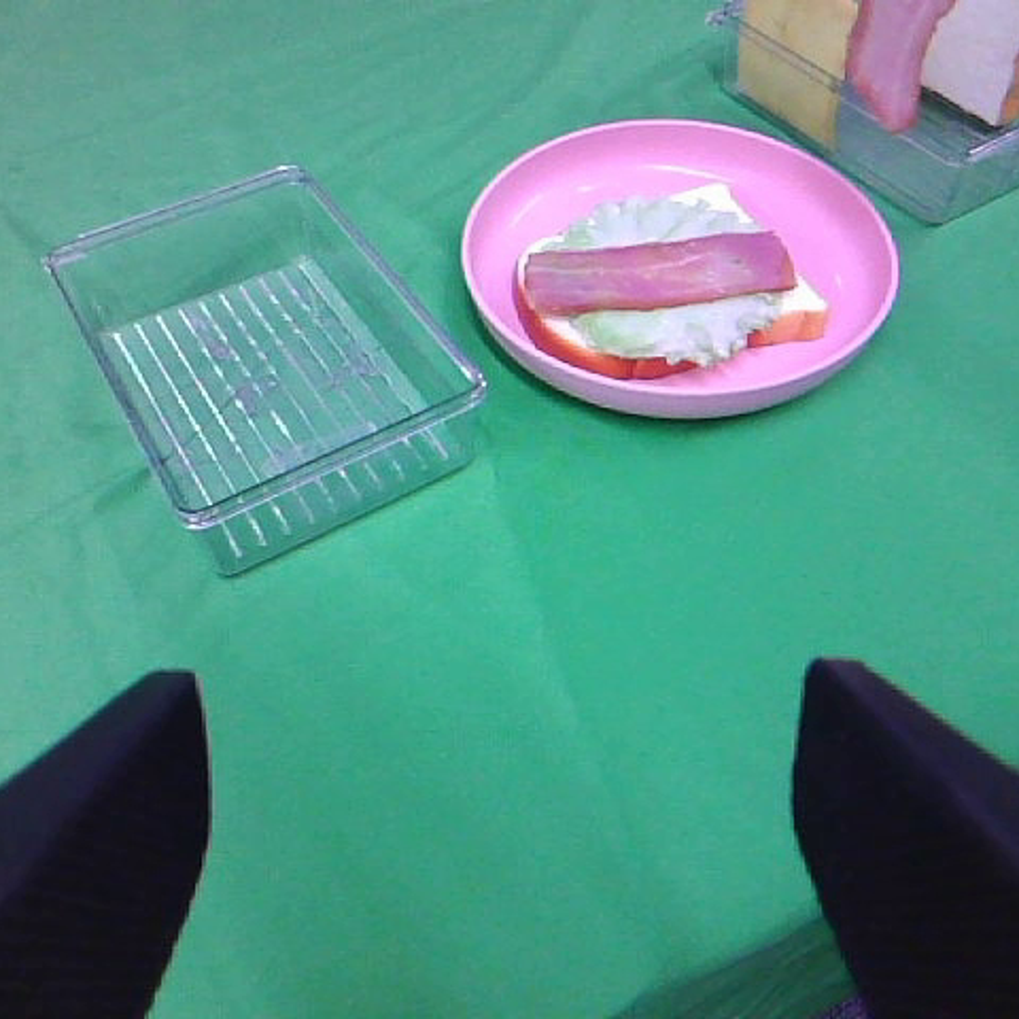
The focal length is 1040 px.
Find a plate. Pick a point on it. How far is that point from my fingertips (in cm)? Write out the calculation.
Where the fingertips would meet: pixel (496, 738), depth: about 12.1 cm
Plate: pixel (833, 232), depth: about 54.4 cm
Ahead = object depth - fingertip depth = 54.4 - 12.1 = 42.3 cm
Right of the fingertips: about 17.4 cm
Down from the fingertips: about -15.1 cm
Distance = sqrt(ahead^2 + right^2 + down^2) = sqrt(42.3^2 + 17.4^2 + (-15.1)^2) = 48.2 cm
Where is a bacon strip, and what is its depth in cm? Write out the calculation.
Location: (663, 274)
Edge pixels: (525, 287), (791, 261)
Size in the image = sqrt((791 - 525)^2 + (287 - 261)^2) = 267 px
True size: about 12.9 cm
Depth = focal length * true size / size in the image = 1040 * 12.9 / 267 = 50.2 cm
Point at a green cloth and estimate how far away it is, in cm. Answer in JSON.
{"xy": [504, 705], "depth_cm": 39.2}
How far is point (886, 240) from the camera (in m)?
0.517
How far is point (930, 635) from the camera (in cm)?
40.8
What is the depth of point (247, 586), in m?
0.429
